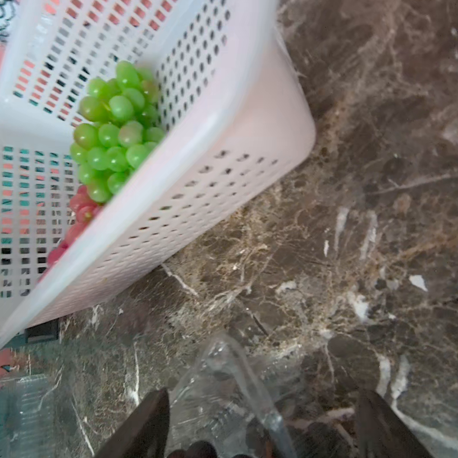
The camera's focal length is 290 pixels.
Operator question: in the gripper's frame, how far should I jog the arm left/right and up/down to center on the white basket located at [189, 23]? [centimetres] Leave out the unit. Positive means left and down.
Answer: +6.6, -13.2
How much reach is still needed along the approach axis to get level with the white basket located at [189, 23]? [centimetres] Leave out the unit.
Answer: 25.6
